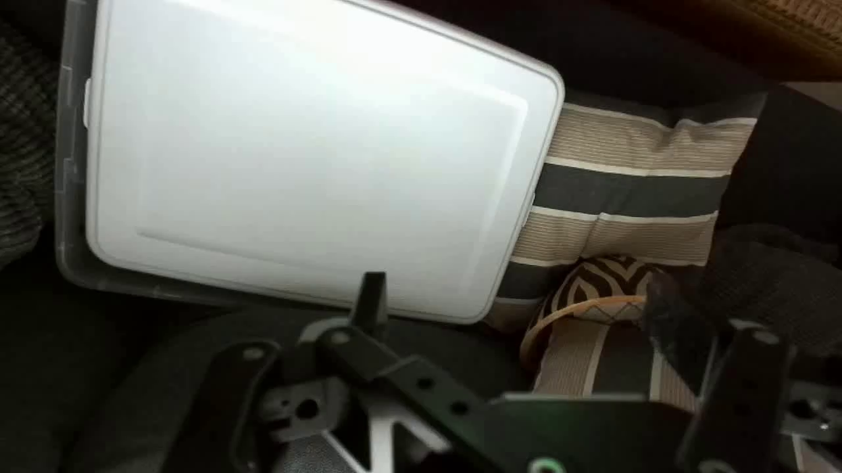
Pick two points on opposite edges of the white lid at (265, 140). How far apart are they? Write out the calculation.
Actual size ≈ 56.9 cm
Edges: (88, 114), (535, 180)
Size in the image = √((535 − 88)² + (180 − 114)²) = 452 px
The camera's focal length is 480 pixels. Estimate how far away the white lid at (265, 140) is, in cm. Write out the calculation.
Distance = focal length × actual size / size in the image = 480 × 56.9 / 452 = 60.4 cm
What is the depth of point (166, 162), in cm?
59.1
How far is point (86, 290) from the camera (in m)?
0.63
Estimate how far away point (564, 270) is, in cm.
78.8
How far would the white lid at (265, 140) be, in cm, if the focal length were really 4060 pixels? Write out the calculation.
Distance = focal length × actual size / size in the image = 4060 × 56.9 / 452 = 511.1 cm
